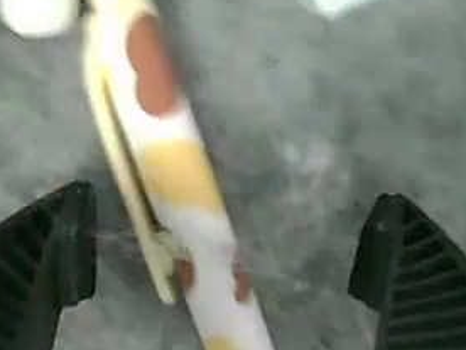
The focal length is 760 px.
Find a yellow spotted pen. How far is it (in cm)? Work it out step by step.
Pixel: (151, 136)
Opposite edges: (135, 231), (222, 200)
Size in pixels = √((222 - 135)² + (231 - 200)²) = 92 px
Actual size ≈ 1.5 cm
Depth = focal length × actual size / size in pixels = 760 × 1.5 / 92 = 12.4 cm
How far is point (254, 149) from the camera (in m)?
0.13
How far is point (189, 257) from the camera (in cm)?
12.0
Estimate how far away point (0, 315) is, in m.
0.10
